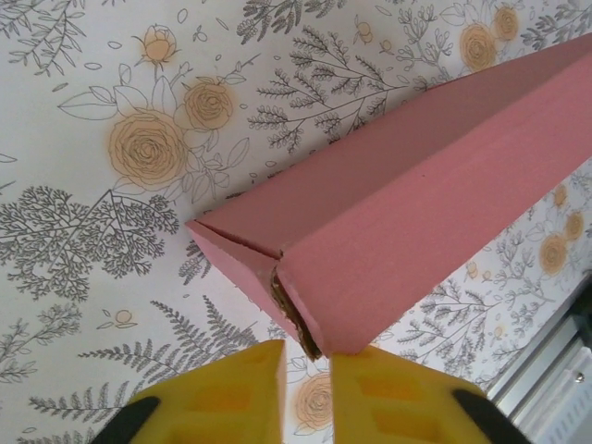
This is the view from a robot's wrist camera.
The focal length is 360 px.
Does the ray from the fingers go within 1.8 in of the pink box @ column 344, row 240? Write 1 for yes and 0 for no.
1
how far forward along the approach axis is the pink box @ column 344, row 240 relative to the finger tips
Close to 0.3 in.
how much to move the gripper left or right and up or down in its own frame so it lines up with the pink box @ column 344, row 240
It's 0.4 in to the right and 1.2 in up.
